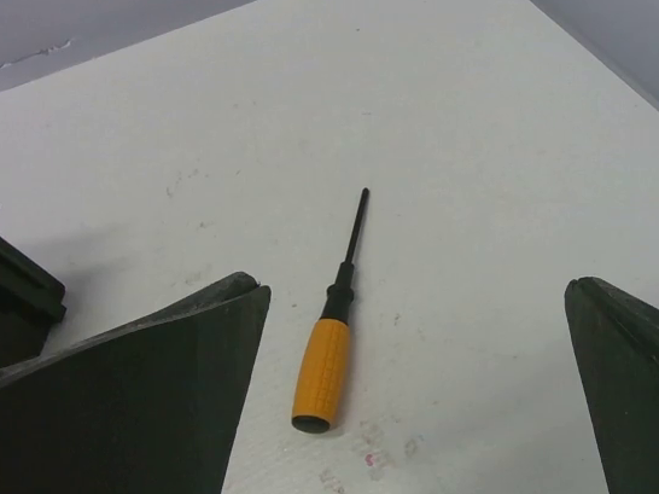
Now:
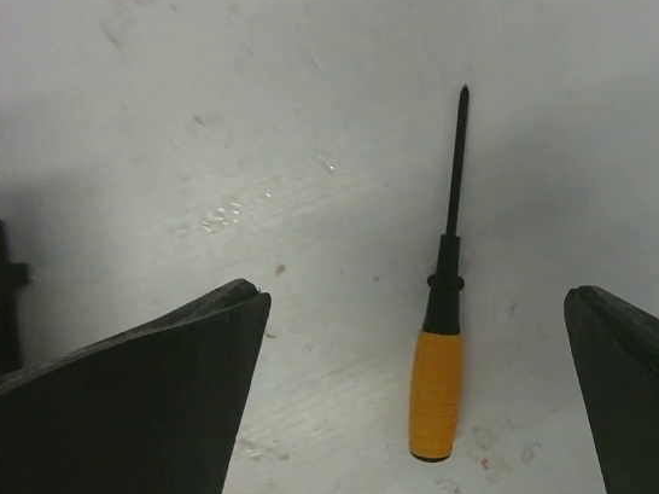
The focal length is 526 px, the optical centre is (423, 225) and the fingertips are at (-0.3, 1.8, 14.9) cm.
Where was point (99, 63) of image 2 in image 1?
[157, 204]
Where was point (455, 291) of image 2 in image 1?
[348, 299]
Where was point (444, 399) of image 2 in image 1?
[330, 365]
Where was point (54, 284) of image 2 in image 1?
[79, 325]
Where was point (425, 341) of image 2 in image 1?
[320, 324]
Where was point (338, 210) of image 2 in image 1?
[275, 264]
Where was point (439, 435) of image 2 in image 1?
[322, 395]
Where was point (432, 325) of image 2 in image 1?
[327, 315]
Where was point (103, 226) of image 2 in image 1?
[123, 287]
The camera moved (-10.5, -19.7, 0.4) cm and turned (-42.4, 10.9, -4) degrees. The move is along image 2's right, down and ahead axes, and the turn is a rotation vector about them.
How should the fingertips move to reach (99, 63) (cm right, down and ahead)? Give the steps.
In image 1: (157, 204)
Lens distortion: small
Corrected for the turn = (157, 204) rotated by (42.4, -10.9, 4) degrees = (-140, -396)
Disparity in y = -396 − 63 = -459 px
Pixels from centre = -396 − 225 = -621 px
Depth = (focal length × move down − pixels from centre × move ahead) / disparity = (526 × (-19.7) − (-621) × 0.4) / (-459) = (-10362.2 − (-248.4)) / (-459) = -10113.8 / (-459) = 22.0 cm
Right of the camera ≈ -13.8 cm
Down from the camera ≈ -6.8 cm
Offset = (right, down, depth) − fingertips = (-13.8, -6.8, 22.0) − (-0.3, 1.8, 14.9) = (-13.5, -8.6, 7.1) cm
Between the fingers? no
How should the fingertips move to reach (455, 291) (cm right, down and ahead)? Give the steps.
In image 1: (348, 299)
Lens distortion: small
Corrected for the turn = (348, 299) rotated by (42.4, -10.9, 4) degrees = (219, -157)
Disparity in y = -157 − 291 = -448 px
Pixels from centre = -157 − 225 = -382 px
Depth = (focal length × move down − pixels from centre × move ahead) / disparity = (526 × (-19.7) − (-382) × 0.4) / (-448) = (-10362.2 − (-152.8)) / (-448) = -10209.4 / (-448) = 22.8 cm
Right of the camera = (x − centre x) × depth / focal length = (455 − 423) × 22.8 / 526 = 1.4 cm
Down from the camera = (y − centre y) × depth / focal length = (291 − 225) × 22.8 / 526 = 2.9 cm
Offset = (right, down, depth) − fingertips = (1.4, 2.9, 22.8) − (-0.3, 1.8, 14.9) = (1.7, 1.1, 7.9) cm
Between the fingers? no
